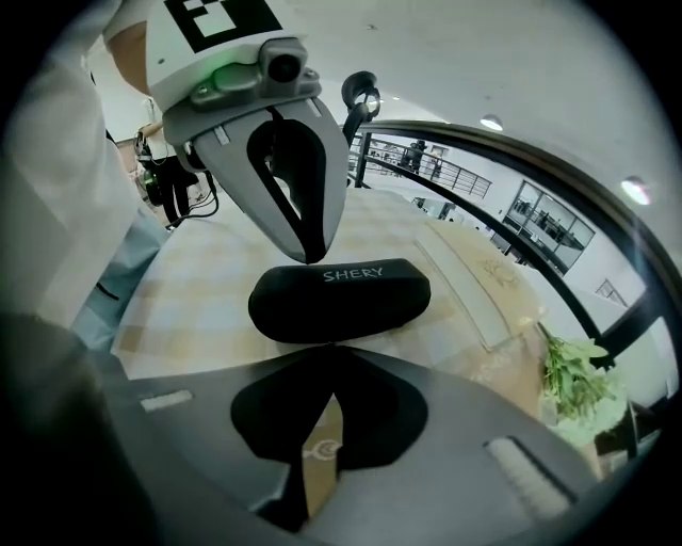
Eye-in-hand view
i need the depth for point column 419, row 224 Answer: Roughly 341 mm from the viewpoint.
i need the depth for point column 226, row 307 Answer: Roughly 143 mm from the viewpoint.
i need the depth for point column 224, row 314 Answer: Roughly 137 mm from the viewpoint.
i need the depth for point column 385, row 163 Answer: Roughly 793 mm from the viewpoint.
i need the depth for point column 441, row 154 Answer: Roughly 3944 mm from the viewpoint.
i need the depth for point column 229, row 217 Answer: Roughly 278 mm from the viewpoint.
